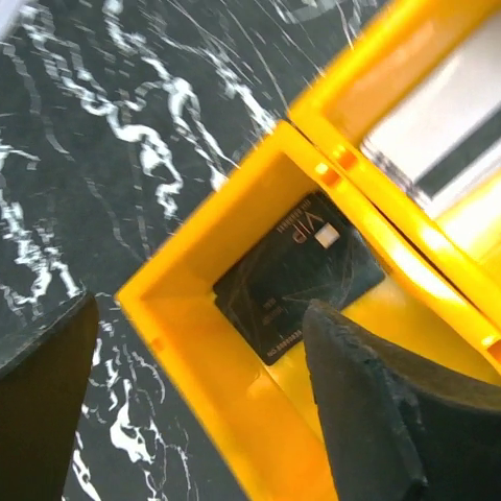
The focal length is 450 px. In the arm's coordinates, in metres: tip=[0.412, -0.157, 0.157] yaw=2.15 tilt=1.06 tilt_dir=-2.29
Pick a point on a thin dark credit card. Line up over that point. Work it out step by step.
Thin dark credit card: pixel (308, 263)
Where the gripper would land: (295, 308)
Offset right in the picture ≈ 0.008 m
Offset up in the picture ≈ 0.026 m
Picture right, in the arm's axes = (cos(yaw), sin(yaw)) = (cos(2.15), sin(2.15)) = (-0.547, 0.837)
Picture up, in the arm's axes = (-sin(yaw), cos(yaw)) = (-0.837, -0.547)
Move = offset right × picture right + offset up × picture up = 0.008 × (-0.547, 0.837) + 0.026 × (-0.837, -0.547) = (-0.026, -0.008) m
Target = tip + move = (0.412, -0.157) + (-0.026, -0.008) = (0.386, -0.165) m
Distance to move = √((-0.026)² + (-0.008)²) = 0.027 m
Already lined up (within 0.02 m)? 0.027 ≥ 0.02, so no
